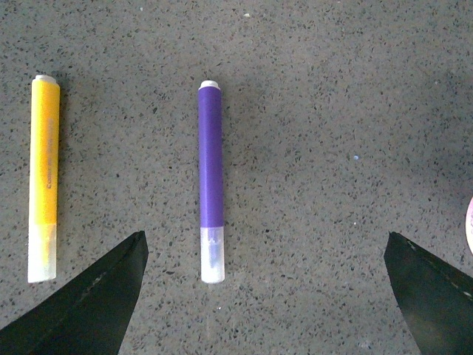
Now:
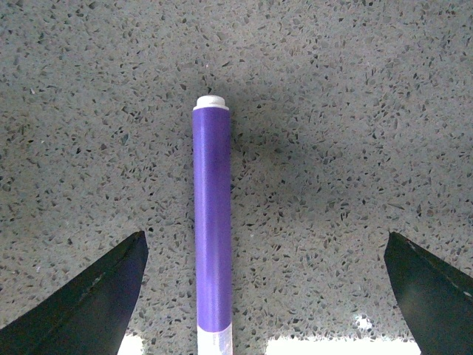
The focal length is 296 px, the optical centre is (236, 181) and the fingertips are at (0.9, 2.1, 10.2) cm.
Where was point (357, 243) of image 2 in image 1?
[307, 177]
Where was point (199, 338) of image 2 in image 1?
[202, 236]
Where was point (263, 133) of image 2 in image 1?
[242, 106]
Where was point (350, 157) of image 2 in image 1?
[300, 121]
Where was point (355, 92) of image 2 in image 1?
[301, 81]
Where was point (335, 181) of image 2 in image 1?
[290, 136]
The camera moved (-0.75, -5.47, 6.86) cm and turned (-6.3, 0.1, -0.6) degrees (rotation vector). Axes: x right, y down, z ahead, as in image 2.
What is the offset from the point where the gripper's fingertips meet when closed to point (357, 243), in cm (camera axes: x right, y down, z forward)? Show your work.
In image 1: (307, 177)
Lens distortion: small
With the camera's turn undone = (307, 177) rotated by (6.3, -0.1, 0.6) degrees = (307, 145)
Parallax in y = 145 - 243 = -98 px
Pixels from centre = 145 - 181 = -36 px
Depth = (focal length × move down - pixels from centre × move ahead) / parallax = (296 × (-5.47) - (-36) × 6.86) / (-98) = (-1619.12 - (-246.96)) / (-98) = -1372.16 / (-98) = 14.0 cm
Right of the camera = (x - centre x) × depth / focal length = (357 - 236) × 14.0 / 296 = 5.7 cm
Down from the camera = (y - centre y) × depth / focal length = (243 - 181) × 14.0 / 296 = 2.9 cm
From the fingertips = (right, down, depth) - fingertips = (5.7, 2.9, 14.0) - (0.9, 2.1, 10.2) = (4.8, 0.8, 3.8) cm
Between the fingers? no
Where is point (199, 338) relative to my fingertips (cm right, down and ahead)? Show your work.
In image 1: (202, 236)
Lens distortion: small
With the camera's turn undone = (202, 236) rotated by (6.3, -0.1, 0.6) degrees = (202, 203)
Parallax in y = 203 - 338 = -135 px
Pixels from centre = 203 - 181 = 22 px
Depth = (focal length × move down - pixels from centre × move ahead) / parallax = (296 × (-5.47) - 22 × 6.86) / (-135) = (-1619.12 - 150.92) / (-135) = -1770.04 / (-135) = 13.1 cm
Right of the camera = (x - centre x) × depth / focal length = (199 - 236) × 13.1 / 296 = -1.6 cm
Down from the camera = (y - centre y) × depth / focal length = (338 - 181) × 13.1 / 296 = 6.9 cm
From the fingertips = (right, down, depth) - fingertips = (-1.6, 6.9, 13.1) - (0.9, 2.1, 10.2) = (-2.5, 4.8, 2.9) cm
Between the fingers? no
